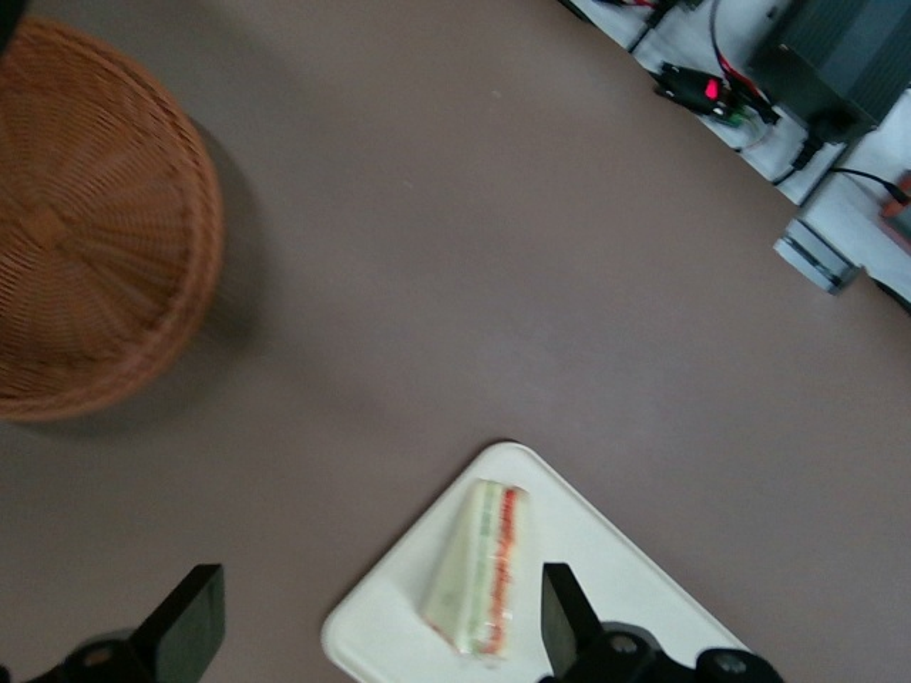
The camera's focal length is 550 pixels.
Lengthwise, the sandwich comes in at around 14.2 centimeters.
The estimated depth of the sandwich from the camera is 45.5 centimeters.
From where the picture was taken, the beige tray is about 52.4 centimeters away.
